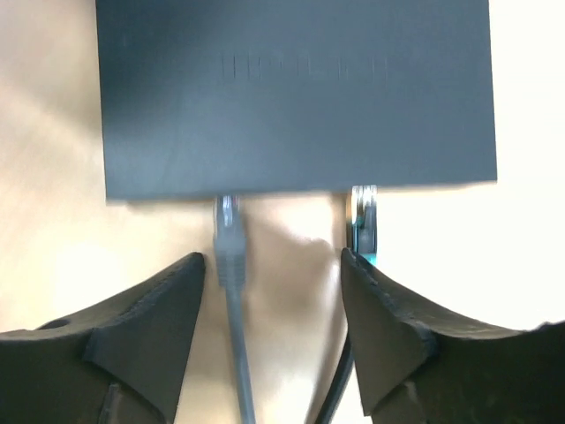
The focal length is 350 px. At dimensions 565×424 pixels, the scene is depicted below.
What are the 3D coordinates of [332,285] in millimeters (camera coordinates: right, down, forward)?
(22, 32, 160)

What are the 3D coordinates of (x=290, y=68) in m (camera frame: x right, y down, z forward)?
(0.003, -0.055, 0.131)

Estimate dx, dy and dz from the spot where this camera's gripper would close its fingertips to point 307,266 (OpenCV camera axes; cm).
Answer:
(1.6, 0.4, 0.8)

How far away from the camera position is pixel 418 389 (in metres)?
0.06

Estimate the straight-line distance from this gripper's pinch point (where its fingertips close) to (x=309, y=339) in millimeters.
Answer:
42

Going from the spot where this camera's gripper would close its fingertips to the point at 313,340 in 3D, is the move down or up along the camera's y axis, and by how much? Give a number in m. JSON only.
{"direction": "down", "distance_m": 0.038}

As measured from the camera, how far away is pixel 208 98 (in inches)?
4.96

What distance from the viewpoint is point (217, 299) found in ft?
0.49

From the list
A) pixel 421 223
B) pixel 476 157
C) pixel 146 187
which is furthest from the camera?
pixel 421 223

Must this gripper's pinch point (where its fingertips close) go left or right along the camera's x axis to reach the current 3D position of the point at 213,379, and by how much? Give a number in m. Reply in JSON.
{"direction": "left", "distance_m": 0.026}

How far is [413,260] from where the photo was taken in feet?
0.55

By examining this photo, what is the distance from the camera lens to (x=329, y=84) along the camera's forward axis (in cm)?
13.3

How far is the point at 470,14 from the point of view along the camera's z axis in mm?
143

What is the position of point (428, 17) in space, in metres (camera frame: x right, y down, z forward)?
(0.058, -0.080, 0.140)

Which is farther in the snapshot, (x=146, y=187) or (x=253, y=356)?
(x=253, y=356)

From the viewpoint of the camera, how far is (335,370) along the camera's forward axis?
0.524 feet

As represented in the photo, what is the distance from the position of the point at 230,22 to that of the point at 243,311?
4.55 inches

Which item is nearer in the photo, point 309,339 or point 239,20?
point 239,20

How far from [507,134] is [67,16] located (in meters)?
0.21

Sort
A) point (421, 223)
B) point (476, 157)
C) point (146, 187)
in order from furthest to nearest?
point (421, 223) > point (476, 157) > point (146, 187)

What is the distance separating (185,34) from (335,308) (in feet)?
0.42

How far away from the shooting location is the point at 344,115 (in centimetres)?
13.5

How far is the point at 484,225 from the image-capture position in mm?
173

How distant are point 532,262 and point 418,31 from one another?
0.13 metres

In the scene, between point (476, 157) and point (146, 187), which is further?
point (476, 157)

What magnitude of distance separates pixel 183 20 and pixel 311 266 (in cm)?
11.0
